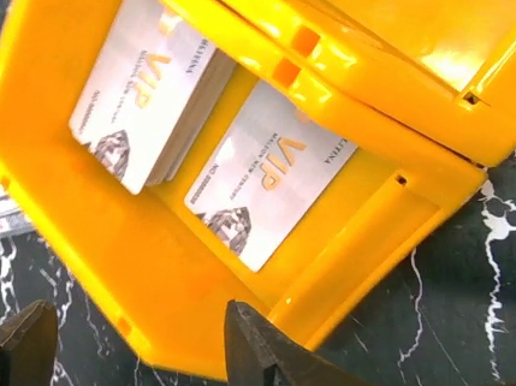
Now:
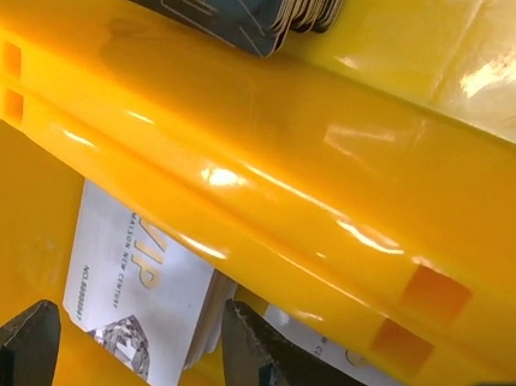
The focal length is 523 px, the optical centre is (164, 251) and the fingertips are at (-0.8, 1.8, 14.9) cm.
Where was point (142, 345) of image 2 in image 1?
[125, 153]
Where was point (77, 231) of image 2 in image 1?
[97, 63]
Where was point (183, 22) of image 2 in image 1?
out of view
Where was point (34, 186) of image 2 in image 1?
[79, 13]
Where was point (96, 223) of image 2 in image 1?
[114, 57]
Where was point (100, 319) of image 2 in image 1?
[97, 133]
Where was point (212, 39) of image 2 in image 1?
out of view
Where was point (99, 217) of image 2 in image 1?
[117, 53]
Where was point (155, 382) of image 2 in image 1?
[127, 183]
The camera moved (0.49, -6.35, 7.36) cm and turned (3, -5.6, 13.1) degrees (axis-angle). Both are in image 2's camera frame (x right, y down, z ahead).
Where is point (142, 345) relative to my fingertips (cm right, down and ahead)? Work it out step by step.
Same point in image 1: (125, 153)
Lens distortion: small
Without the rotation = (125, 153) rotated by (-3, 5.6, -13.1) degrees = (158, 187)
Parallax in y = 187 - 345 = -158 px
Pixels from centre = 187 - 251 = -64 px
Depth = (focal length · move down - pixels from centre · move ahead) / parallax = (523 · (-6.35) - (-64) · 7.36) / (-158) = (-3321.05 - (-471.04)) / (-158) = -2850.01 / (-158) = 18.0 cm
Right of the camera = (x - centre x) · depth / focal length = (142 - 164) · 18.0 / 523 = -0.8 cm
Down from the camera = (y - centre y) · depth / focal length = (345 - 251) · 18.0 / 523 = 3.2 cm
Offset = (right, down, depth) - fingertips = (-0.8, 3.2, 18.0) - (-0.8, 1.8, 14.9) = (0.0, 1.4, 3.1) cm
Would the fingertips close on that exact spot? no
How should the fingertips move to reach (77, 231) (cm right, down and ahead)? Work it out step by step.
Same point in image 1: (97, 63)
Lens distortion: small
Without the rotation = (97, 63) rotated by (-3, 5.6, -13.1) degrees = (112, 109)
Parallax in y = 109 - 231 = -122 px
Pixels from centre = 109 - 251 = -142 px
Depth = (focal length · move down - pixels from centre · move ahead) / parallax = (523 · (-6.35) - (-142) · 7.36) / (-122) = (-3321.05 - (-1045.12)) / (-122) = -2275.93 / (-122) = 18.7 cm
Right of the camera = (x - centre x) · depth / focal length = (77 - 164) · 18.7 / 523 = -3.1 cm
Down from the camera = (y - centre y) · depth / focal length = (231 - 251) · 18.7 / 523 = -0.7 cm
Offset = (right, down, depth) - fingertips = (-3.1, -0.7, 18.7) - (-0.8, 1.8, 14.9) = (-2.3, -2.5, 3.8) cm
Would the fingertips close on that exact spot? no
